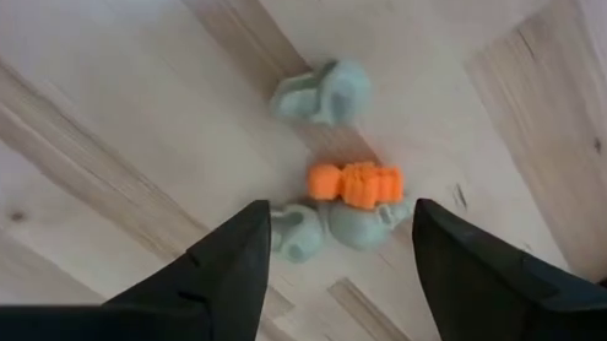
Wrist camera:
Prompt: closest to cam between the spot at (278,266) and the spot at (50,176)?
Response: spot at (50,176)

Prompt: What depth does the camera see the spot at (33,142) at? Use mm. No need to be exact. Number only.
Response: 141

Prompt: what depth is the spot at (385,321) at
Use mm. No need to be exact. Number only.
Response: 200

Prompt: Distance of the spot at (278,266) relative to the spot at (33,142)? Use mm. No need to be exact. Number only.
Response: 106

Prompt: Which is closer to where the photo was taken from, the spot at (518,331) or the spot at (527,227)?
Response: spot at (518,331)

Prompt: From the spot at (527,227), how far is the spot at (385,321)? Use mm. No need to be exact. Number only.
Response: 81

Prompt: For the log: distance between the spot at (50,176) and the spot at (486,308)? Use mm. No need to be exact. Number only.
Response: 149

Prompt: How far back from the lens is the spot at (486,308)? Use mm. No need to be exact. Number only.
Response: 72

